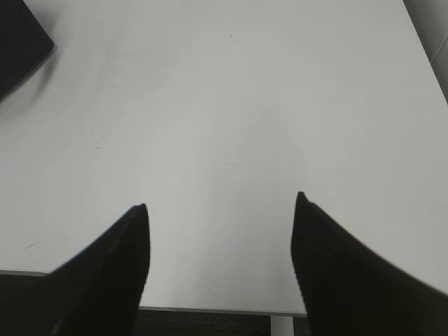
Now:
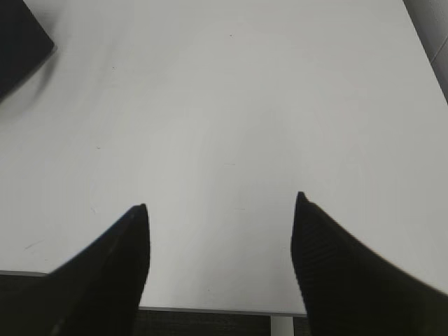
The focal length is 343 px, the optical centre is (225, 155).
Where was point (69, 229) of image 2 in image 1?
[69, 229]
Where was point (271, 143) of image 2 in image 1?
[271, 143]
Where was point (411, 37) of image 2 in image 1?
[411, 37]
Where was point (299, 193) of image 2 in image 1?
[300, 193]
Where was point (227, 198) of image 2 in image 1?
[227, 198]
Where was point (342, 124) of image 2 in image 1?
[342, 125]
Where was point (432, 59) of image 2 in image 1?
[432, 59]
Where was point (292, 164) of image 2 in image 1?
[292, 164]
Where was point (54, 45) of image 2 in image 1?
[54, 44]
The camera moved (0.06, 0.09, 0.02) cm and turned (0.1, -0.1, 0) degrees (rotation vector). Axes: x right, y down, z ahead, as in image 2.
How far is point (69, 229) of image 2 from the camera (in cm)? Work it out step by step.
Match in image 1: (69, 229)
Lens distortion: small
With the camera's turn undone = (69, 229) rotated by (-0.1, 0.1, 0) degrees = (70, 230)
Shift in x = 70 - 69 = 1 px, too small to triangulate
Depth: about 34.6 cm
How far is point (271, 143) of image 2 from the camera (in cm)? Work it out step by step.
Match in image 1: (271, 143)
Lens distortion: small
With the camera's turn undone = (271, 143) rotated by (-0.1, 0.1, 0) degrees = (272, 144)
Shift in x = 272 - 271 = 1 px, too small to triangulate
Depth: about 41.1 cm
